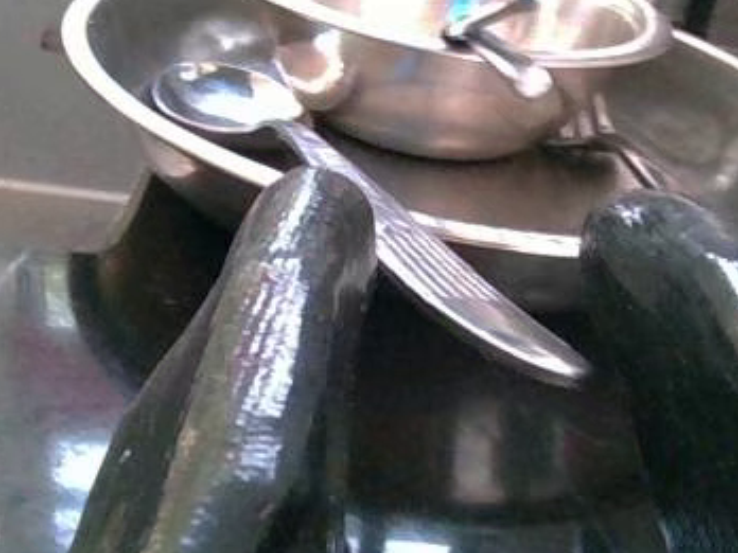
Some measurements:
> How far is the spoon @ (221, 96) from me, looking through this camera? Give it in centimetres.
roughly 20.9 cm
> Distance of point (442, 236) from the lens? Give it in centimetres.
roughly 13.5 cm
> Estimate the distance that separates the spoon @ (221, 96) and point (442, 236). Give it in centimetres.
roughly 9.7 cm
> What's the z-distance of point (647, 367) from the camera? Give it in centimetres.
roughly 8.4 cm
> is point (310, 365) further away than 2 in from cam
yes
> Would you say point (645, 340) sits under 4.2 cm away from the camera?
no
